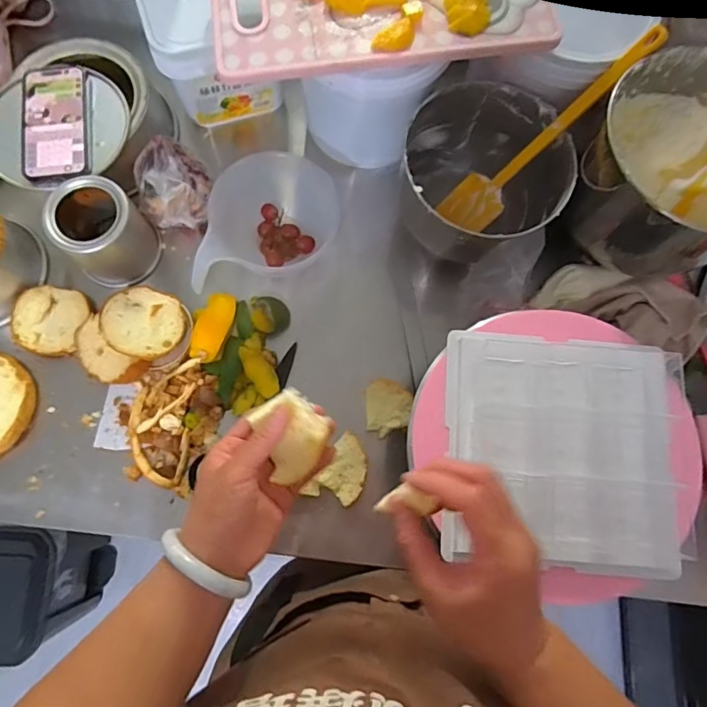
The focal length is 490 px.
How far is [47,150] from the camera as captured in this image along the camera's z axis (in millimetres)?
609

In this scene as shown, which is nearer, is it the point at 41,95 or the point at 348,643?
the point at 348,643

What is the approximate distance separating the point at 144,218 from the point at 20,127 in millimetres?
184

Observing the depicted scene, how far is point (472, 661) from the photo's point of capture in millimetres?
308

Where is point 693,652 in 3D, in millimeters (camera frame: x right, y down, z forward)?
(801, 705, 1166)

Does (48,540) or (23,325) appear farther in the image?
(48,540)

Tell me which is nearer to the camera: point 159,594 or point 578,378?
point 159,594

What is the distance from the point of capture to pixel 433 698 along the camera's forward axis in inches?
11.90

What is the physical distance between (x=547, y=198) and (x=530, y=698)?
54.5cm

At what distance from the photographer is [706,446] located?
1.970ft

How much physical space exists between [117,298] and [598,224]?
1.960 ft

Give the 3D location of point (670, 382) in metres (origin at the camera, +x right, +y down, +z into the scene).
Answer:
(0.333, 0.030, 0.519)

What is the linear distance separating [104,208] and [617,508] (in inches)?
27.26

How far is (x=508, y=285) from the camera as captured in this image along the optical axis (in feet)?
1.867

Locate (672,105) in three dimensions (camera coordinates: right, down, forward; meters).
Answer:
(0.388, -0.302, 0.602)

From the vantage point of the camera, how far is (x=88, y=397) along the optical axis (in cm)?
61.6

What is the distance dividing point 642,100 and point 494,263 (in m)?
0.280

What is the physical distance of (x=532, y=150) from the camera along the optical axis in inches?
23.68

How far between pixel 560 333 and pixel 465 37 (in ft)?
1.066

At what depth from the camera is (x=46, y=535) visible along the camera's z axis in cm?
94.1

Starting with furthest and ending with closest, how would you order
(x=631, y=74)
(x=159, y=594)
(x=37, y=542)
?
(x=37, y=542) > (x=631, y=74) > (x=159, y=594)

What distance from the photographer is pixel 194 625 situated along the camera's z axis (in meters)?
0.349

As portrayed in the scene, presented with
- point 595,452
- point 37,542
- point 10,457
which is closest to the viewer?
point 595,452
